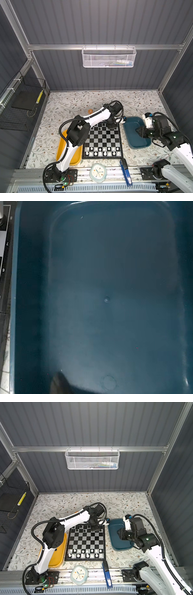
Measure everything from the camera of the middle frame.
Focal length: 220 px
Prompt: Distance between the spot at pixel [41, 341] and the spot at pixel [119, 392] please
Report lengths in centimeters.
Response: 8.8 cm

Prompt: Which sits closer to the camera, the spot at pixel [99, 223] or the spot at pixel [17, 302], in this frame?
Response: The spot at pixel [17, 302]

Prompt: What's the camera's distance to the spot at pixel [87, 237] (centimeters)?
Response: 25.3 cm

Prompt: How far would I have to move to get from the spot at pixel [99, 223] to the spot at pixel [17, 302] in a straight line (centimeters)?
Response: 12.6 cm

